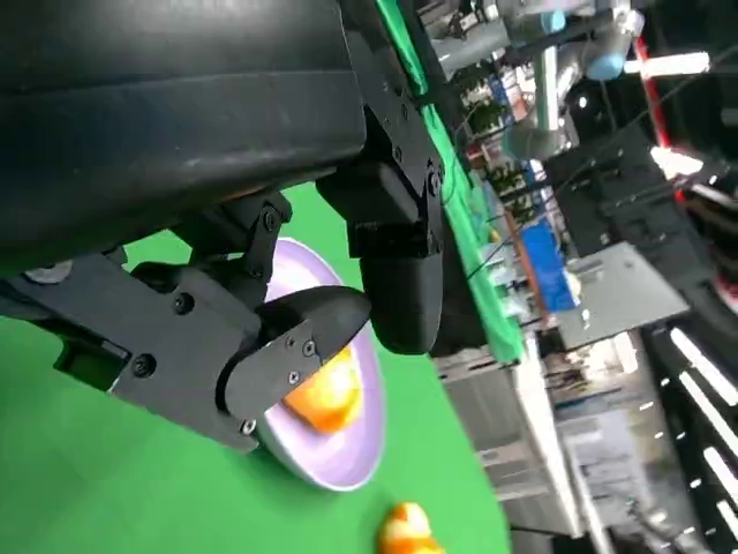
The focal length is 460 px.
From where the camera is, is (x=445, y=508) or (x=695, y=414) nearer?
(x=445, y=508)

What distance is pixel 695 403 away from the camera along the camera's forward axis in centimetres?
345.5

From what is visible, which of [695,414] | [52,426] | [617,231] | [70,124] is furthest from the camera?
[695,414]

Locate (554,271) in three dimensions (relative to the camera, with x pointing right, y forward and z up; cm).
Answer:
(45.5, 115.4, 1.8)

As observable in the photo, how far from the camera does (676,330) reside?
359.4 centimetres

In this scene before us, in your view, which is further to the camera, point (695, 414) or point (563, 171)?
point (695, 414)

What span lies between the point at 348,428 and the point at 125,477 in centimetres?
20.4

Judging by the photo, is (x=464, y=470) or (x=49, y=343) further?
(x=464, y=470)

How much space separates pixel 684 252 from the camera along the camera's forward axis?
2186 millimetres

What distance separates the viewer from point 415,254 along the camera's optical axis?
0.136 meters

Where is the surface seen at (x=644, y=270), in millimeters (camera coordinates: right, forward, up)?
(970, 1628, 29)

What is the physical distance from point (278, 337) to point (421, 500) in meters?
0.428

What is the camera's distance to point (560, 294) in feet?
3.835

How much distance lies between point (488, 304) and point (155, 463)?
3.308 feet

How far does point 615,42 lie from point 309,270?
1.780 meters

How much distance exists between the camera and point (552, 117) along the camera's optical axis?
5.205 ft

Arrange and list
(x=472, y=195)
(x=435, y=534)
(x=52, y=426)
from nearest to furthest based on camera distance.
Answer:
(x=52, y=426) < (x=435, y=534) < (x=472, y=195)

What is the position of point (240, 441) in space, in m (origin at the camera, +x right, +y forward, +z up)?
(-0.029, 0.096, -0.035)

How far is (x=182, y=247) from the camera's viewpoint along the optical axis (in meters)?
0.281

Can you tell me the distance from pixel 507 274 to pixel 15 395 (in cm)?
107.5

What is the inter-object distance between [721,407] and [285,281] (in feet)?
13.692

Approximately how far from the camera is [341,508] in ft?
1.092

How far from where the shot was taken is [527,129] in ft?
5.599
